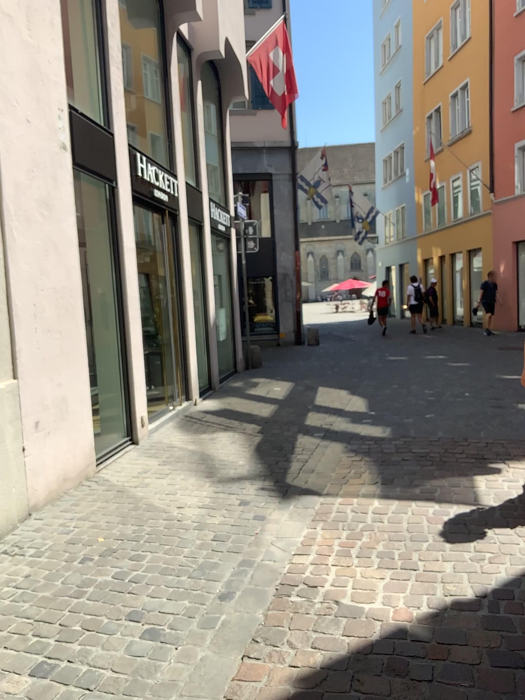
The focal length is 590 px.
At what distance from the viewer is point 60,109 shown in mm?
4195

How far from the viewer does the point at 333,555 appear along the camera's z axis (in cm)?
299

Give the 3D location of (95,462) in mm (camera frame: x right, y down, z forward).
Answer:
(-1369, 931, 4801)

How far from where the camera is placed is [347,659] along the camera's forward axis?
2141 millimetres

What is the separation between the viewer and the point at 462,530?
10.3 feet

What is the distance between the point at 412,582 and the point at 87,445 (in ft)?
8.97

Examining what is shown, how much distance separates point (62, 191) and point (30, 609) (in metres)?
2.78

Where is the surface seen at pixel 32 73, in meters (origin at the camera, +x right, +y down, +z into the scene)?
(-1.48, -1.76, 3.78)

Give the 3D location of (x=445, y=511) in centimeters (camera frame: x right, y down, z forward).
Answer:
(106, 95, 343)

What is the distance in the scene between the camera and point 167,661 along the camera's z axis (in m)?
2.21

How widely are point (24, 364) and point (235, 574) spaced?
1836 mm

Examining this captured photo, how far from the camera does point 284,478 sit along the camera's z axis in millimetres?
4238

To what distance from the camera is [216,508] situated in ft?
12.3

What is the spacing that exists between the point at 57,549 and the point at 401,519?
1918 millimetres

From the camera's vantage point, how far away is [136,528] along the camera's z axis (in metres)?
3.47

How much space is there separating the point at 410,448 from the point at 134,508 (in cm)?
220

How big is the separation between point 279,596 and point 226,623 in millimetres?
288

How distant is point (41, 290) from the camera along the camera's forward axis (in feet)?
12.6
